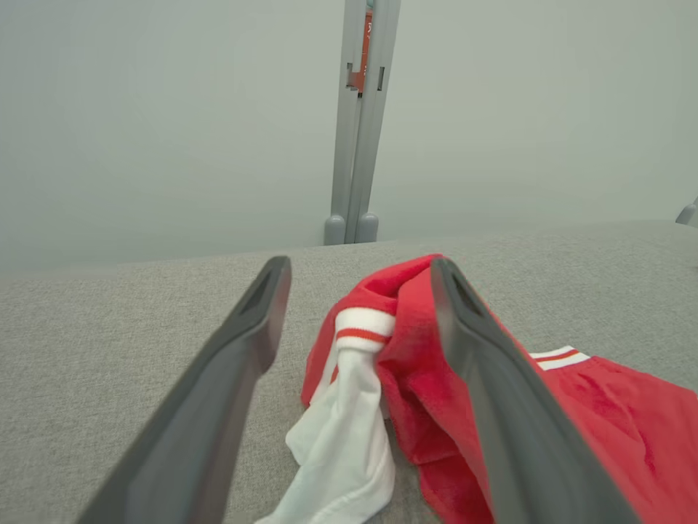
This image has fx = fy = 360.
Query: Which lies at a shorter distance from the camera: the point at <243, 392> or the point at <217, 193>?
Result: point at <243, 392>
Query: what depth is the point at <241, 43> at
In meters, please. Leave out the unit.
Result: 0.471
Query: Where along the depth axis is the point at <696, 332>, counting from the camera (meters)? Leave out the unit.
Result: 0.322
Query: Give the depth of the point at <608, 72> relative to the camera. In meters, please. Leave out the unit.
Result: 0.613
Query: Find the distance between the point at <206, 212> and the camera. In meters, please. Leave out the unit.
Result: 0.602
Query: How far into the scene is the point at <153, 357>, counting from the camera (meters)? Leave out the unit.
Result: 0.246
Query: Next, the distance between the point at <608, 72> and the point at <696, 332>. In meters, please. Leave out the unit.
Result: 0.525
Query: how far away is the point at <241, 43> from the point at <206, 212>
In meters, please. Leave out the unit.
Result: 0.269
